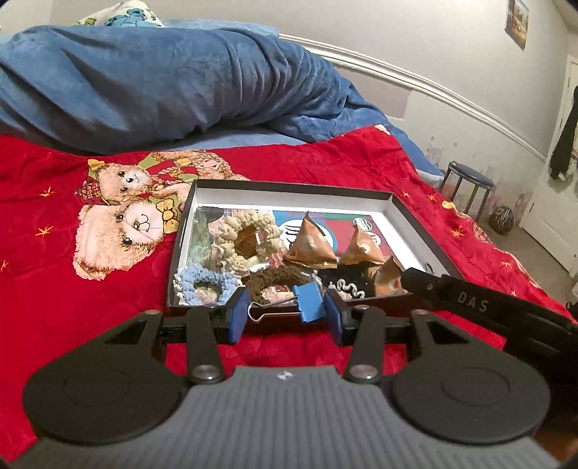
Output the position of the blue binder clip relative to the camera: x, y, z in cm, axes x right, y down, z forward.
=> (1.2, 3.9, 14.2)
